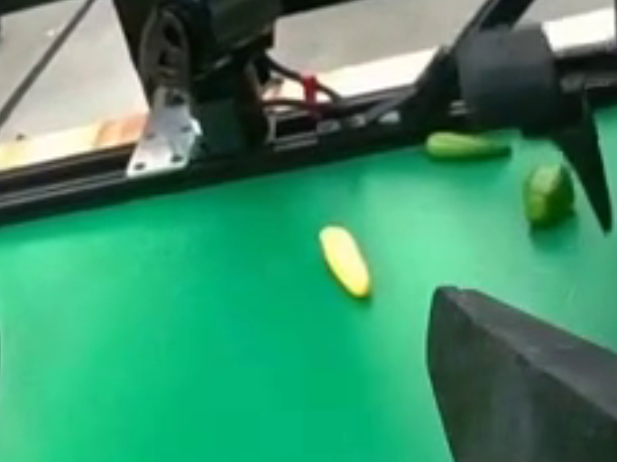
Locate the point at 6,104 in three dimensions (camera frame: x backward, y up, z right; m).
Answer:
(-3.269, 0.495, -1.176)

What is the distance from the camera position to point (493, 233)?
0.530 m

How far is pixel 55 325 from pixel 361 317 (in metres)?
0.193

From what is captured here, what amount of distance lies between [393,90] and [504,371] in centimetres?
61.7

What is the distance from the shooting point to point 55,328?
53.8cm

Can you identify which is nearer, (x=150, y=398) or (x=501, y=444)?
(x=501, y=444)

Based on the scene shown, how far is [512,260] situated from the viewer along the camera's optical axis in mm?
507

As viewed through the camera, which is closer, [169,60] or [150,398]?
[150,398]

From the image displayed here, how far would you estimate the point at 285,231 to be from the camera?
1.906ft

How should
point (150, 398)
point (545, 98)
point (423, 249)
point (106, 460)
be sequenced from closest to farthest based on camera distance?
point (545, 98), point (106, 460), point (150, 398), point (423, 249)

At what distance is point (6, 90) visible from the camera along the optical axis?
3.419m

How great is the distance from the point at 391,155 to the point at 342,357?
0.213 meters

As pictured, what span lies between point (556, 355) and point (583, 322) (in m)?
0.379

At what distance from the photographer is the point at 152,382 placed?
47.6 cm

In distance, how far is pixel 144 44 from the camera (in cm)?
62.5

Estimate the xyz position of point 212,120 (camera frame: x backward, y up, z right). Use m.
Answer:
(-0.652, 0.083, -0.073)

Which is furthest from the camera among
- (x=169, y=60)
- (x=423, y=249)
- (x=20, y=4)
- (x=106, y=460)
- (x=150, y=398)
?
(x=20, y=4)

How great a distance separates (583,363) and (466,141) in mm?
533

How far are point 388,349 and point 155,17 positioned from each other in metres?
0.291

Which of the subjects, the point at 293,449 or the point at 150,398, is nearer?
the point at 293,449

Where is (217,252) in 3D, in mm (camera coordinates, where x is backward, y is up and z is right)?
(-574, -14, -60)

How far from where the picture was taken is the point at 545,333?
0.096m

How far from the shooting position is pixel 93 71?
11.177 ft
